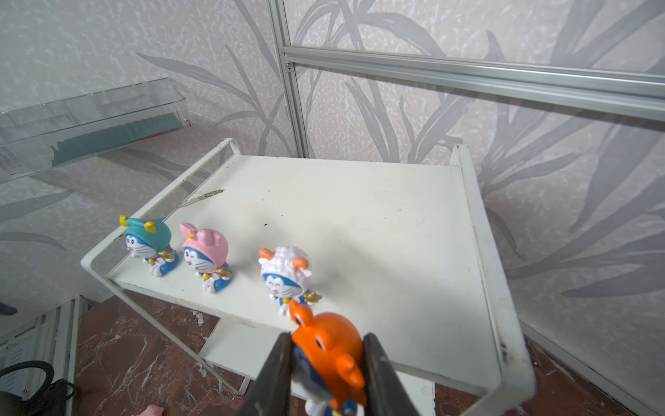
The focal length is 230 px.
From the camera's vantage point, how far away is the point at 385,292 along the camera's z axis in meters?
0.158

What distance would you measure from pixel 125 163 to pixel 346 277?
64.5cm

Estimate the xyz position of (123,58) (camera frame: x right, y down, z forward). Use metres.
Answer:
(-0.414, -0.292, 0.482)

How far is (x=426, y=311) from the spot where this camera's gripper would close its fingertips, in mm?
83

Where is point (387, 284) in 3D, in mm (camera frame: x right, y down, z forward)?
(44, 48, 161)

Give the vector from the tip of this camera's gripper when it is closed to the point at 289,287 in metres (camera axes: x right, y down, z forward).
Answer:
(-0.018, -0.010, 0.038)

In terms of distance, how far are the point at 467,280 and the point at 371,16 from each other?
0.464m

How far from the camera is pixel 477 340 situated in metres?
0.130

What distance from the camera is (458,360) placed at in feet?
0.410

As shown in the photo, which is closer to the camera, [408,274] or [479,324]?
[479,324]

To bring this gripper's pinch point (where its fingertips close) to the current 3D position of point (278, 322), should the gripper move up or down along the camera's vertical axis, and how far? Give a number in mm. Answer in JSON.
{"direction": "down", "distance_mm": 18}

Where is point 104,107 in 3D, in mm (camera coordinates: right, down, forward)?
(-463, -202, 493)

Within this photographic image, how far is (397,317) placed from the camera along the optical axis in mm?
145

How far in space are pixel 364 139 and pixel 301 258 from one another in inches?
20.04

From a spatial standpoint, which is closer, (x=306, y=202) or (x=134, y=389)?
(x=306, y=202)

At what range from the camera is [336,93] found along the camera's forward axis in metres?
0.589

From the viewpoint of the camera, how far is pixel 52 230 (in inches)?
20.90

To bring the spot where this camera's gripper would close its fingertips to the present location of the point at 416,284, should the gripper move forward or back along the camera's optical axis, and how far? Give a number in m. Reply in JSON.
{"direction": "forward", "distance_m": 0.065}

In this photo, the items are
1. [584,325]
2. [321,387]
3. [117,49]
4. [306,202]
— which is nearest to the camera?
[321,387]

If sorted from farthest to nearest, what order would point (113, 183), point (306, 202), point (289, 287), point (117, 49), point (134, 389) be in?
point (113, 183) → point (117, 49) → point (134, 389) → point (306, 202) → point (289, 287)

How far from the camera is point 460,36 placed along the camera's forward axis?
1.106 feet

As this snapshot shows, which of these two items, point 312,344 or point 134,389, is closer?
point 312,344

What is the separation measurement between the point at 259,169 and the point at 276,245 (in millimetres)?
131

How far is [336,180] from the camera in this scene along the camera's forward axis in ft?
0.852

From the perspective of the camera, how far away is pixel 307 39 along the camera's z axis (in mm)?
583

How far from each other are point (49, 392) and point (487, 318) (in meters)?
0.733

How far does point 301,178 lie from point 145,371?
504 mm
